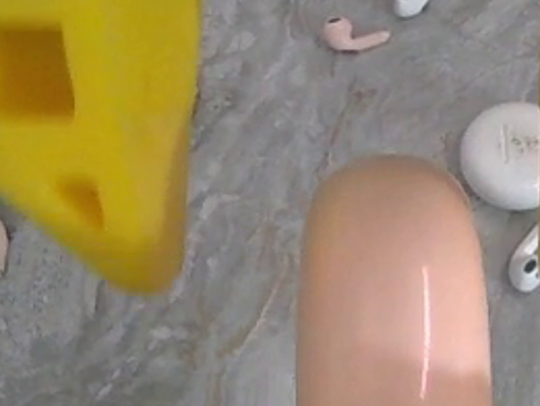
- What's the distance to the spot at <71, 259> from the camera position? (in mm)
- 372 millimetres
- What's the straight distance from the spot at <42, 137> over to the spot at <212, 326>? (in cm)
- 27.3 centimetres
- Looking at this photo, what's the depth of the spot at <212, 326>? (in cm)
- 34.4 centimetres
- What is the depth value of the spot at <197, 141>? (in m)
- 0.387 metres
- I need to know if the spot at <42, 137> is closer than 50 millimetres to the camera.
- no
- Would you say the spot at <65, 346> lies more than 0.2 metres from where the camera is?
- yes
